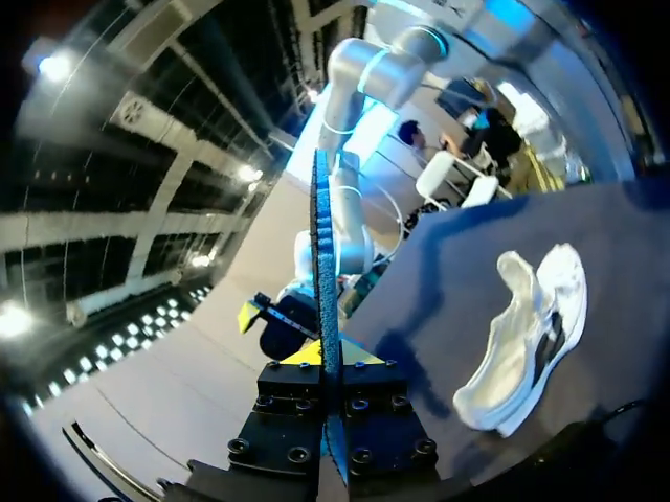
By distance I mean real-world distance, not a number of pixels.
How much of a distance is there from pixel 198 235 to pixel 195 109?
352.8 centimetres

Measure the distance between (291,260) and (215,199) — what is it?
4128mm

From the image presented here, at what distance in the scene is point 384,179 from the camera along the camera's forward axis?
214.1cm

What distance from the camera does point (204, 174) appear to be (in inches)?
171.83

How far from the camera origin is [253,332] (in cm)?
248.8

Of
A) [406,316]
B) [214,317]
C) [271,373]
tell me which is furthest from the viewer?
[214,317]

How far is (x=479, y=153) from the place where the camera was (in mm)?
1496

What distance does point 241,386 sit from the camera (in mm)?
1872

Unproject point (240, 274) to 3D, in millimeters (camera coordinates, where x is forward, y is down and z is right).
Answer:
(2684, 238, -1198)

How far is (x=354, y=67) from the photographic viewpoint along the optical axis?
1.039 ft

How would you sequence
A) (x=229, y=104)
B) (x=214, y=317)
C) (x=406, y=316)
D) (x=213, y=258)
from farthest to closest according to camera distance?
1. (x=213, y=258)
2. (x=229, y=104)
3. (x=214, y=317)
4. (x=406, y=316)

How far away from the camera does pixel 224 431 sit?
1218 millimetres

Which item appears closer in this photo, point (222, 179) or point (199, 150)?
point (199, 150)

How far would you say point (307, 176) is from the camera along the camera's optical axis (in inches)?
81.37

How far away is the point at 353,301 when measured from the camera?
77.05 inches

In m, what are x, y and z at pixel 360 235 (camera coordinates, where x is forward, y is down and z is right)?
(0.507, -0.047, 0.064)

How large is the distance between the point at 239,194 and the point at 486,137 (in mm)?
6132

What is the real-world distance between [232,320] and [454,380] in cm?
261.3

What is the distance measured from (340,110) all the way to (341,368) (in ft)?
1.809

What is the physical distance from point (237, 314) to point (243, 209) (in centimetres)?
442.6

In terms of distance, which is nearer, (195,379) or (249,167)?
(195,379)

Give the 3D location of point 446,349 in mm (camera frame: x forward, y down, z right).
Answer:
(396, 199, 241)
